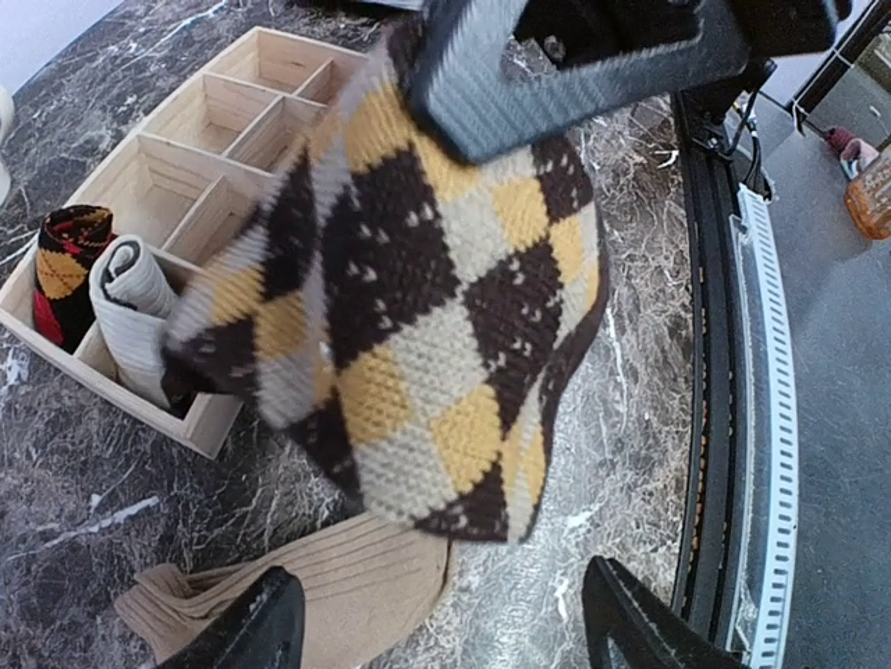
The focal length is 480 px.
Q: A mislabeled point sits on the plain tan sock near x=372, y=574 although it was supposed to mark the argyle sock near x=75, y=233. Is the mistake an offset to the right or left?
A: right
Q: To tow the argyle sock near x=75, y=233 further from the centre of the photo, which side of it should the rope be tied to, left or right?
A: left
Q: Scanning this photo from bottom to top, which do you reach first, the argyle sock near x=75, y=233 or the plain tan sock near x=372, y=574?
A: the plain tan sock
